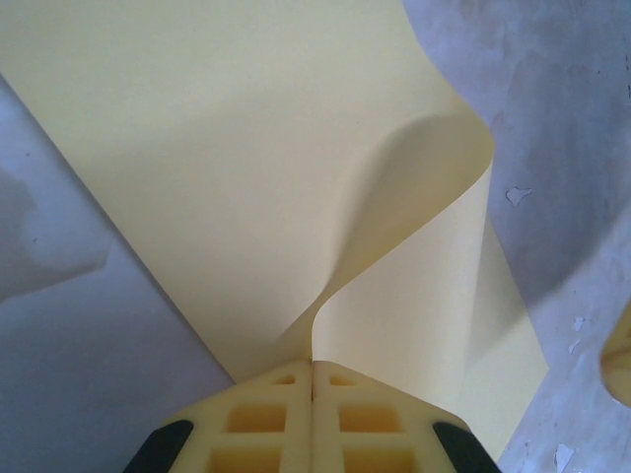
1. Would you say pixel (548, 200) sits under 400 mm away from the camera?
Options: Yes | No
Yes
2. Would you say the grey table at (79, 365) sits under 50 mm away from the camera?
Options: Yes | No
No
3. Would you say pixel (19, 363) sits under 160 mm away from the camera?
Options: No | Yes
Yes
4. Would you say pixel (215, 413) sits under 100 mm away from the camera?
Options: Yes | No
Yes
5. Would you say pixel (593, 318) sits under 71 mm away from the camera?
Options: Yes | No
No
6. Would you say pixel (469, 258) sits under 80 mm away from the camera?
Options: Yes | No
No
